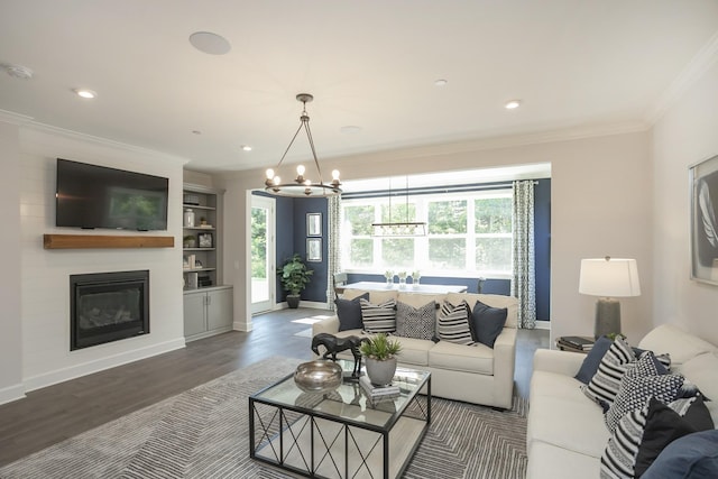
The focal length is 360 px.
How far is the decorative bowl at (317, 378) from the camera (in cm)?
256.6
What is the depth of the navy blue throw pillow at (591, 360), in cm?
252.9
